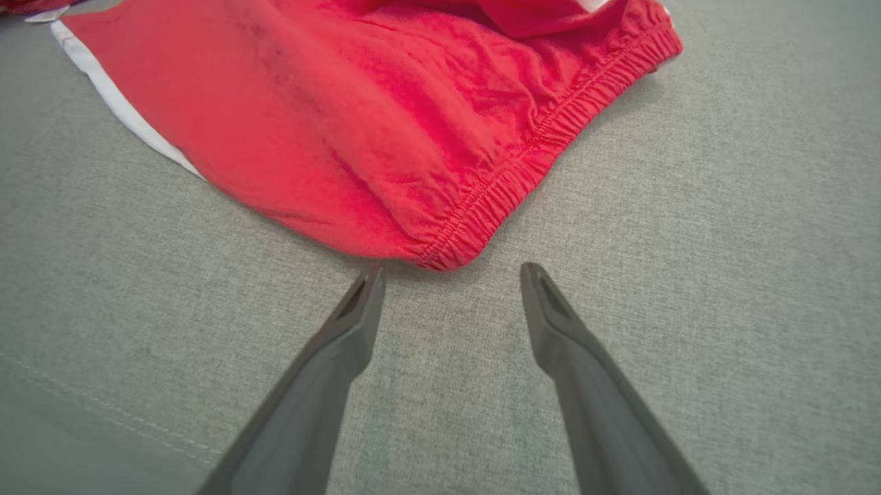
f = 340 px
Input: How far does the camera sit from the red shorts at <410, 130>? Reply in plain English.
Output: Maybe 5.3 inches.
